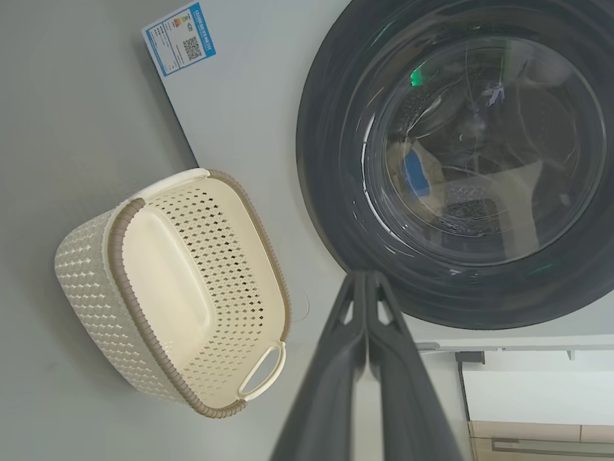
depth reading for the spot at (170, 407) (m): 0.512
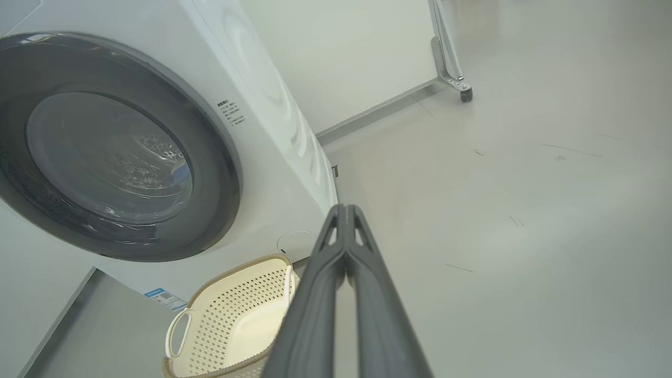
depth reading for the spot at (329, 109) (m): 1.103
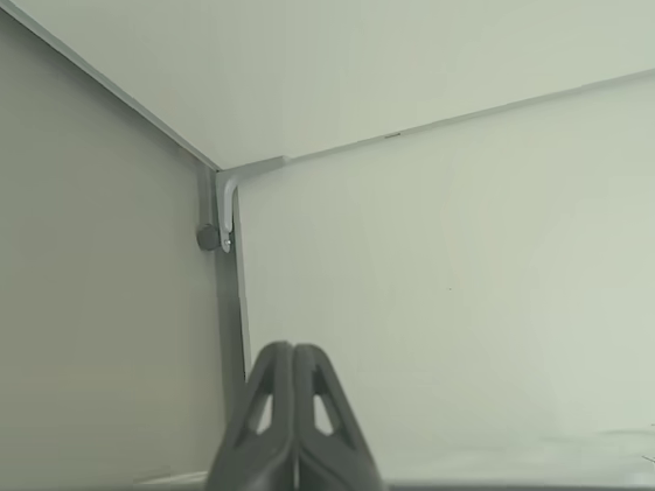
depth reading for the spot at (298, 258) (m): 1.145
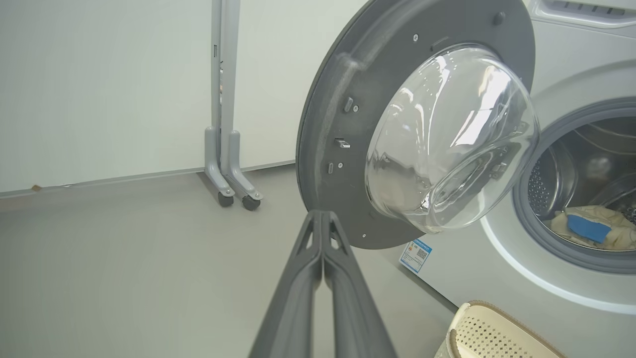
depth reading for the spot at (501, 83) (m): 0.295
